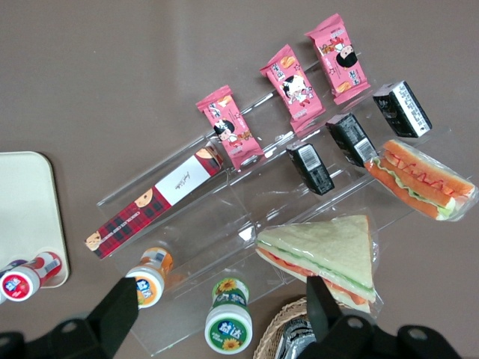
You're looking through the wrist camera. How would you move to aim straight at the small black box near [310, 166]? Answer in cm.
9.7 right, 4.2 up
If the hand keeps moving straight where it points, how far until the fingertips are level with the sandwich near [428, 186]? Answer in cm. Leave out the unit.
14.4
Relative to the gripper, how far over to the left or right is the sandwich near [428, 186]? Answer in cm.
19.9 right
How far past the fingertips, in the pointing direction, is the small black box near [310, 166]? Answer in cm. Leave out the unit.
23.4
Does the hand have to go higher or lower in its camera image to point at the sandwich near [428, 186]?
up
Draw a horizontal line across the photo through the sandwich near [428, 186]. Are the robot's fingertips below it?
yes
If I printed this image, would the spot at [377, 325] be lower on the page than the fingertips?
yes
